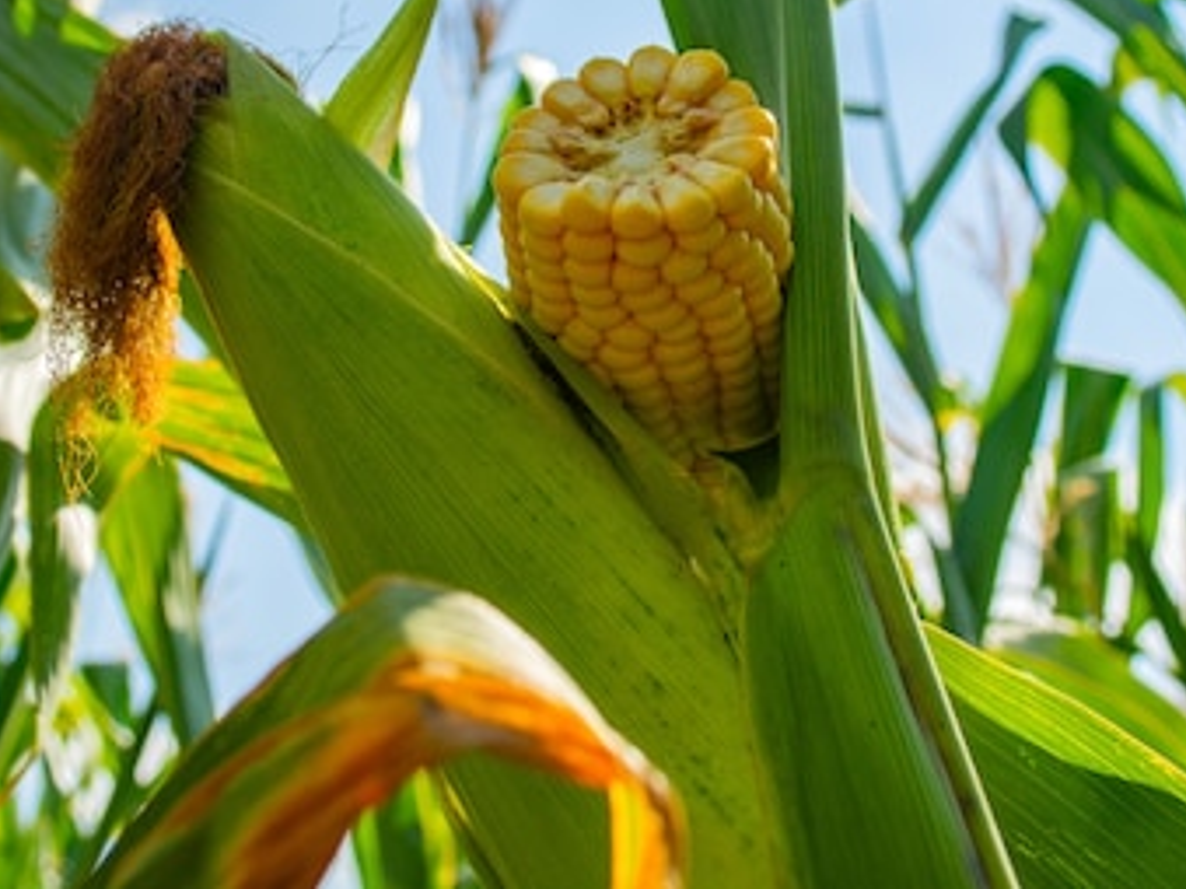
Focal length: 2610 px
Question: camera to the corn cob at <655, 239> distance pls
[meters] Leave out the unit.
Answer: 0.416

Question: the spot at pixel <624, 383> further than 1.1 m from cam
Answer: nope

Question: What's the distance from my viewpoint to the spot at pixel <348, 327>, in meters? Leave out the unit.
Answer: 0.434

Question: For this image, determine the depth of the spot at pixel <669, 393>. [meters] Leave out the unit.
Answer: 0.427

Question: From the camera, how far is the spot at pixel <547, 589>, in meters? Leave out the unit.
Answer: 0.411

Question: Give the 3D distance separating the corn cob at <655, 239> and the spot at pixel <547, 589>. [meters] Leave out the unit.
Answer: 0.058

